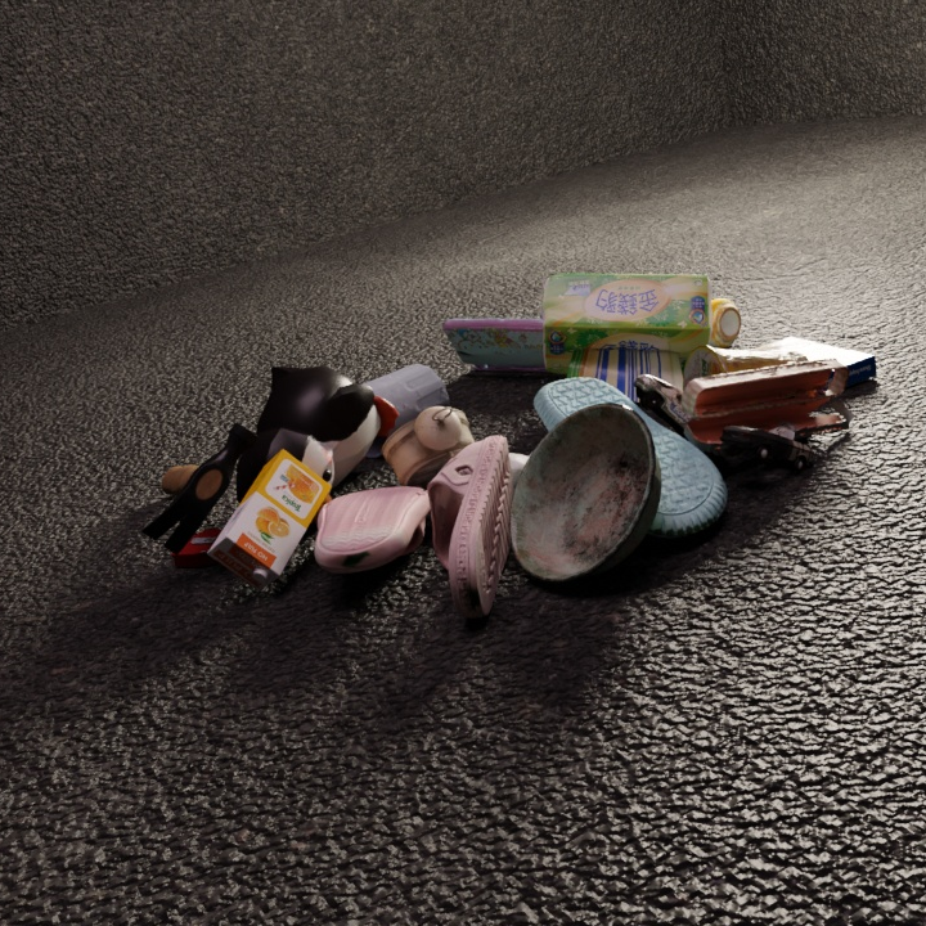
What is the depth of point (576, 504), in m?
0.945
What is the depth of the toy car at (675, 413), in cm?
112.2
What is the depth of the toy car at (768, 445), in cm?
105.8
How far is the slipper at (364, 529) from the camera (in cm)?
106.5
